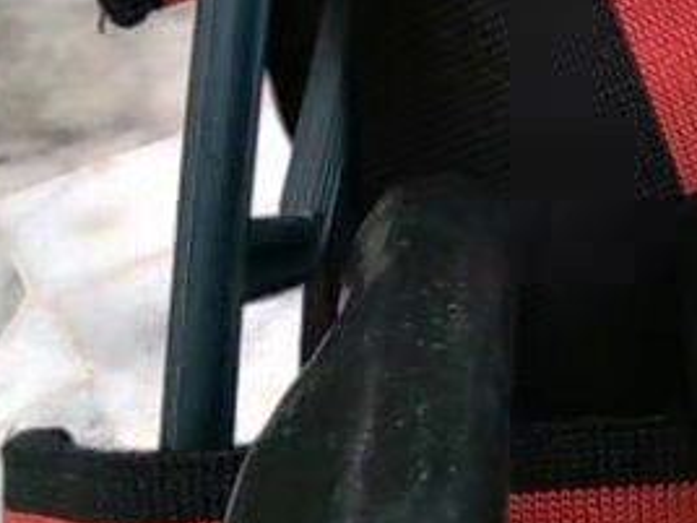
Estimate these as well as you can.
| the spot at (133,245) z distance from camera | 1.028 m |
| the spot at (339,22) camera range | 0.124 m |
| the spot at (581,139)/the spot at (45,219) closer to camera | the spot at (581,139) |
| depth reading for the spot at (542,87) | 0.105 m |
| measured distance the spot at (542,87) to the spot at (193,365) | 0.043 m |
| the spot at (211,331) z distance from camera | 0.103 m |
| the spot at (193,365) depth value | 0.102 m |
